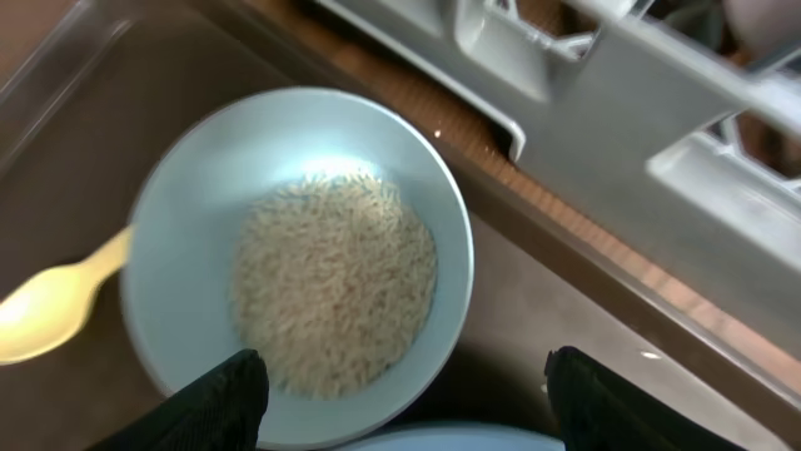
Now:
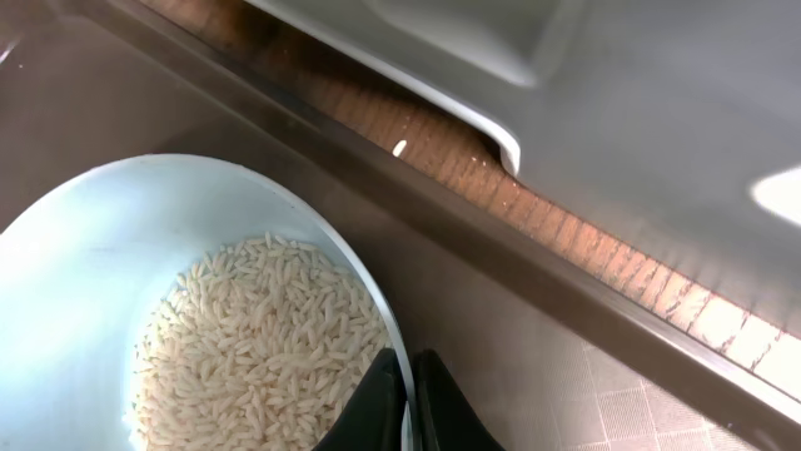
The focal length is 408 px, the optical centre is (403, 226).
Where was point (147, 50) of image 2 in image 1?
[241, 40]
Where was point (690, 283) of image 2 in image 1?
[619, 242]
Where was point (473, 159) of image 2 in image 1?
[486, 149]
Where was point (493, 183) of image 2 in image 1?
[498, 166]
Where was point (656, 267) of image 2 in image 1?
[599, 230]
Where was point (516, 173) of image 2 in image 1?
[516, 161]
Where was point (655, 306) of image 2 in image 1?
[597, 253]
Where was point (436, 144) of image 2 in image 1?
[462, 135]
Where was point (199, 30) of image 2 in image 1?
[287, 31]
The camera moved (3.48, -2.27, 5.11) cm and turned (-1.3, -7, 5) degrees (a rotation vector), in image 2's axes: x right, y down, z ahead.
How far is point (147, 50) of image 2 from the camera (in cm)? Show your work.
In image 1: (241, 40)
Lens distortion: small
Without the rotation = (241, 40) rotated by (1.3, 7, -5) degrees = (280, 49)
Disparity in x = 280 - 147 = 133 px
Pixels from centre = 280 - 403 = -123 px
Depth = (focal length * move right - pixels from centre * move ahead) / disparity = (408 * 3.48 - (-123) * 5.11) / 133 = (1419.84 - (-628.53)) / 133 = 2048.37 / 133 = 15.4 cm
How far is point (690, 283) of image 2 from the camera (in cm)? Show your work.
In image 1: (619, 242)
Lens distortion: small
Without the rotation = (619, 242) rotated by (1.3, 7, -5) degrees = (688, 211)
Disparity in y = 211 - 283 = -72 px
Pixels from centre = 211 - 226 = -15 px
Depth = (focal length * move down - pixels from centre * move ahead) / disparity = (408 * (-2.27) - (-15) * 5.11) / (-72) = (-926.16 - (-76.65)) / (-72) = -849.51 / (-72) = 11.8 cm
